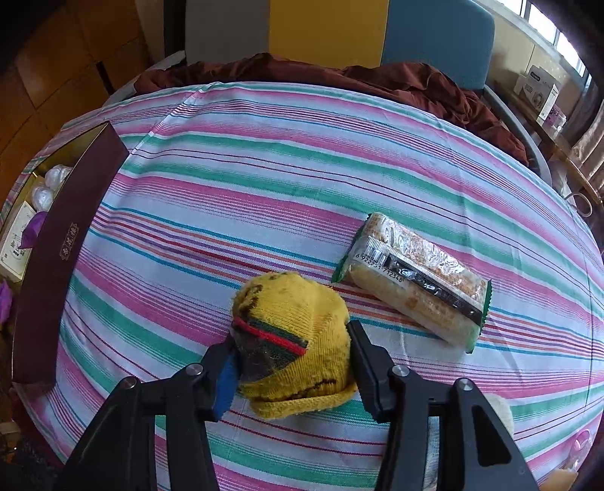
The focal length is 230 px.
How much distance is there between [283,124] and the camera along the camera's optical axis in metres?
0.204

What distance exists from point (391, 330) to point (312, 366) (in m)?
0.063

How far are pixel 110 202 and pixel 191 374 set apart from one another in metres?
0.205

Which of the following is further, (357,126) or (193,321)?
(357,126)

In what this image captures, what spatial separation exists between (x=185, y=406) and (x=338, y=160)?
0.638ft

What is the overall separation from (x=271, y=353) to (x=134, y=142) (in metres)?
0.295

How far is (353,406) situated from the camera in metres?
0.107

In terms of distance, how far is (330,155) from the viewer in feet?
0.602

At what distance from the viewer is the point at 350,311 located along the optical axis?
0.130m

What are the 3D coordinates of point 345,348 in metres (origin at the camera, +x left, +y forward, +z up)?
(-0.021, 0.095, -0.037)

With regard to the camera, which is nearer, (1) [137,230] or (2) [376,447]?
(2) [376,447]

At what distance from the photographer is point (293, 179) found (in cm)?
17.0

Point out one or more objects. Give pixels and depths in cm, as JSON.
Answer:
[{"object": "striped tablecloth", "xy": [234, 159], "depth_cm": 18.0}, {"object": "balled yellow sock", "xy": [291, 340], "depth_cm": 8.6}]

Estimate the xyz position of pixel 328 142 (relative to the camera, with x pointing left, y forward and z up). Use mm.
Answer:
(-29, 189, 110)

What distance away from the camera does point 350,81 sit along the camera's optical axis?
0.249 metres

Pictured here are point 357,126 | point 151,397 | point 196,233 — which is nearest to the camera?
point 151,397

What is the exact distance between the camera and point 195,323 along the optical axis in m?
0.125

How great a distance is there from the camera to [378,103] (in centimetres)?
23.0
